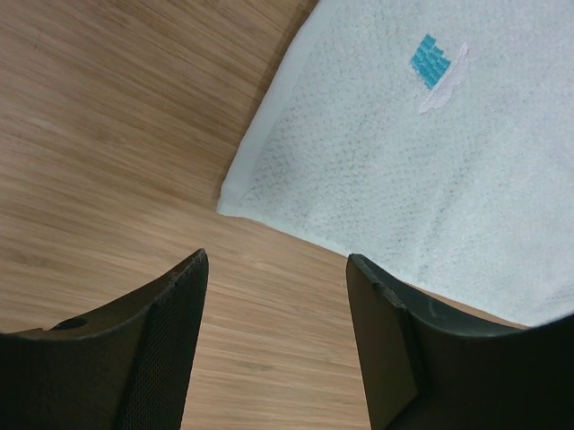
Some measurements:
- measured depth of the point at <407, 356>: 3 in.
- the point at <225, 247> or the point at <530, 168> nearer camera: The point at <225, 247>.
- the point at <421, 85> camera distance: 7 in.
